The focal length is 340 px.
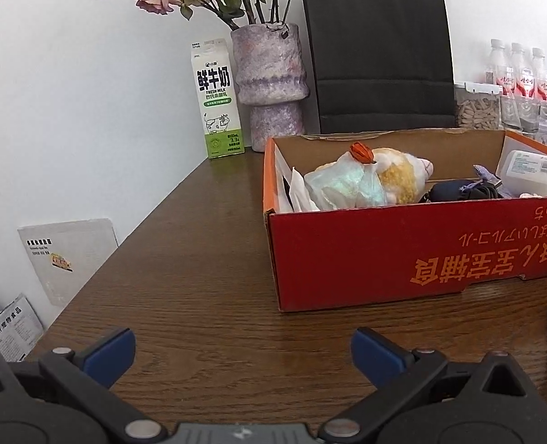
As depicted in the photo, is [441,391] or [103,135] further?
[103,135]

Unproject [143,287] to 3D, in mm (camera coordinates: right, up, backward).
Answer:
(-107, -53, -262)

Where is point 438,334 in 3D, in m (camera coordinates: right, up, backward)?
(0.101, -0.065, -0.180)

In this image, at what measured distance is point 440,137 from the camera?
1.240ft

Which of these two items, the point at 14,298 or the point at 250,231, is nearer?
the point at 250,231

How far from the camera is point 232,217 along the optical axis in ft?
1.226

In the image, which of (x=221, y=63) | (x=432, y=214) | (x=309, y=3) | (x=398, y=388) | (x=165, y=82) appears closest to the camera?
(x=398, y=388)

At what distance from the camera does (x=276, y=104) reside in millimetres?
580

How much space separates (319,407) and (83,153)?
86.0 centimetres

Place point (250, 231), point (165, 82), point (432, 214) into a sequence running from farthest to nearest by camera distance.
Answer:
point (165, 82) → point (250, 231) → point (432, 214)

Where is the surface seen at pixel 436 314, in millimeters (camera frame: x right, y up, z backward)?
(106, -57, -195)

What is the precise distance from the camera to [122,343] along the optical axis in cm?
11.4

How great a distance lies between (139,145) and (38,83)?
369mm

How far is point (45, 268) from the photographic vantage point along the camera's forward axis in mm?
968

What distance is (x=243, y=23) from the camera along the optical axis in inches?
21.71

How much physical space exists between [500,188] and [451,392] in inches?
10.29

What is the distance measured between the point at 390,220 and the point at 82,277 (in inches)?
41.09

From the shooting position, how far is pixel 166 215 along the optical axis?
0.402 meters

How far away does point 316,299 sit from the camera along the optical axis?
20.9cm

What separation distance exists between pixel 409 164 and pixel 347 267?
0.136 metres

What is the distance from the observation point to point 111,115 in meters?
0.728

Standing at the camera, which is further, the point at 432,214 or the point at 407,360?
the point at 432,214

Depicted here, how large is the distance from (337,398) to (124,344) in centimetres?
10.6
